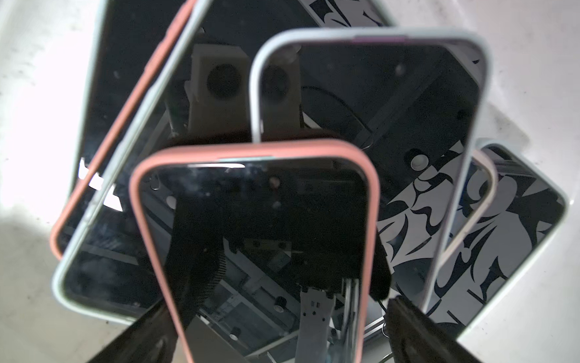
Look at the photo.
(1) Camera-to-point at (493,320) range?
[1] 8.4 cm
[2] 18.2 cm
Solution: 2
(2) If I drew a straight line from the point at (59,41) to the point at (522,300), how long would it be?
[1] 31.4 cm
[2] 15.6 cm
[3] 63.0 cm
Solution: 1
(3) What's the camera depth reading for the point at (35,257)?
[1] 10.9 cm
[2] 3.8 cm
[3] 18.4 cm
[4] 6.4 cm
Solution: 1
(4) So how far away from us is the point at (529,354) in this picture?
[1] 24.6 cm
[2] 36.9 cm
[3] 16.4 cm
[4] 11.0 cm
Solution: 3
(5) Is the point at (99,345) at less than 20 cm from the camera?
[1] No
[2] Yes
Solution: 2
